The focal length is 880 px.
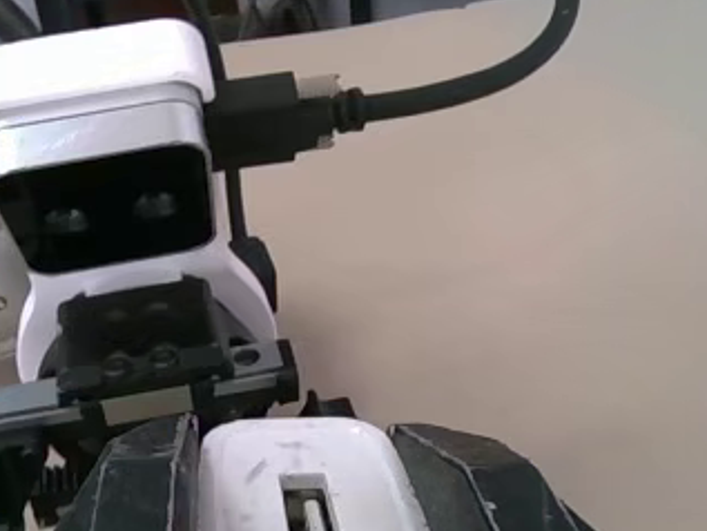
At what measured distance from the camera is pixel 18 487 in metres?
0.169

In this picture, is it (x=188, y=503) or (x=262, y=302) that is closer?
(x=188, y=503)

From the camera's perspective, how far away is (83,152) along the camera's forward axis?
6.14 inches

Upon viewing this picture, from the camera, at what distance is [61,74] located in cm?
15.9

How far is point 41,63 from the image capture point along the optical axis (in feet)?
0.522

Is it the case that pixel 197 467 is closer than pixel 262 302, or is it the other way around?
pixel 197 467

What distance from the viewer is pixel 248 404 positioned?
0.182 m

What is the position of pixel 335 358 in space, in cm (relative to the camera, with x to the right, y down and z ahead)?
(-0.6, 3.2, 30.1)

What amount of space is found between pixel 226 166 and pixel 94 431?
63 mm

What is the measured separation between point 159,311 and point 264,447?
0.329 feet

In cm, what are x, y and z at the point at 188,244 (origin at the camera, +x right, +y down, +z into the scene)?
(-3.6, -0.5, 19.0)

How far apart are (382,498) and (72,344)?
4.48 inches

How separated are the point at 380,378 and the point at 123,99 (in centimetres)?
15.5

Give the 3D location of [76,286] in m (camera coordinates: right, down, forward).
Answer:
(-0.062, 0.004, 0.193)

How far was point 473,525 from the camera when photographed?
0.243 ft

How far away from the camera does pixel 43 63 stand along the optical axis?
159mm

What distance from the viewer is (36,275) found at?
19.3 cm

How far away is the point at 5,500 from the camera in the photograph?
0.167m

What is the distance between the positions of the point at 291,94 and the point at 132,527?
132 mm

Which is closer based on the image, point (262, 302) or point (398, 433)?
point (398, 433)
